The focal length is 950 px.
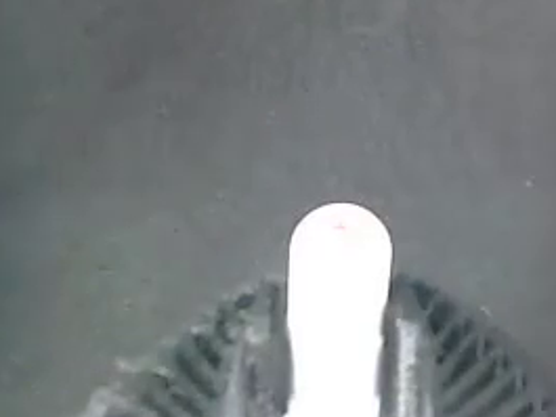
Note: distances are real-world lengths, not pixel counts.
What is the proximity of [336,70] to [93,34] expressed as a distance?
0.166 ft

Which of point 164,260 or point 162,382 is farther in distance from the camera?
point 164,260

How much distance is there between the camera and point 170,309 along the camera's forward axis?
21.9 cm

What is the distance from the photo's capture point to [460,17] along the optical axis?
194mm

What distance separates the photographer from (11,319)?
0.733 ft

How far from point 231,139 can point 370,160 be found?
0.030 m

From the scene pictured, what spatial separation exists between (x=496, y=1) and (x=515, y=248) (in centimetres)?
5.5

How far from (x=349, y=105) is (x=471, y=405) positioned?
4.25 inches

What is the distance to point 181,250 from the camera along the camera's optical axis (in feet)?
0.705

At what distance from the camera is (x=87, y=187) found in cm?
21.2

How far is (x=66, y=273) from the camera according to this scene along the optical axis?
0.717ft

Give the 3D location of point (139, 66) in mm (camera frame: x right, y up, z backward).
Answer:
(-29, 30, -202)

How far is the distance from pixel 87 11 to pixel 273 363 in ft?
0.340

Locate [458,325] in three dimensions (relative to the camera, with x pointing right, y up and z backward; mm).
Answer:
(22, -15, -117)

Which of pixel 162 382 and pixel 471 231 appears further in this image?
pixel 471 231

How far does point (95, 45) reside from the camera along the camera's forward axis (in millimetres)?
202

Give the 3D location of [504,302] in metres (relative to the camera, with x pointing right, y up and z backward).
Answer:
(0.051, -0.022, -0.213)

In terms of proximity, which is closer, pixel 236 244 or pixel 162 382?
pixel 162 382

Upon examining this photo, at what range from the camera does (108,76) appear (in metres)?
0.204

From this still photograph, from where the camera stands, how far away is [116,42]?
201 mm

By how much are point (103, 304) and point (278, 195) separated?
0.047 meters
